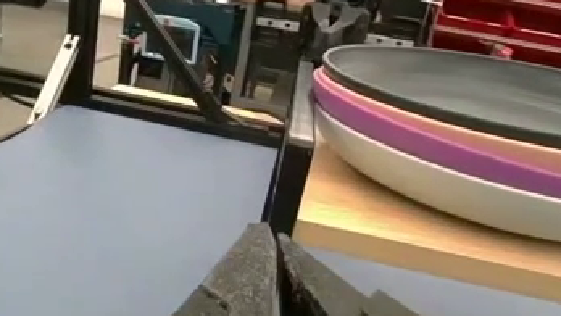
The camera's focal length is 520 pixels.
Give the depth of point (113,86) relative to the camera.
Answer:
34.4 in
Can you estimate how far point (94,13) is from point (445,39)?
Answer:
147.3 in
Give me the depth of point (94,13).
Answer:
28.5 in
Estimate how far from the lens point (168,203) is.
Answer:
20.4 in
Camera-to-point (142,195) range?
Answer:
20.7 in
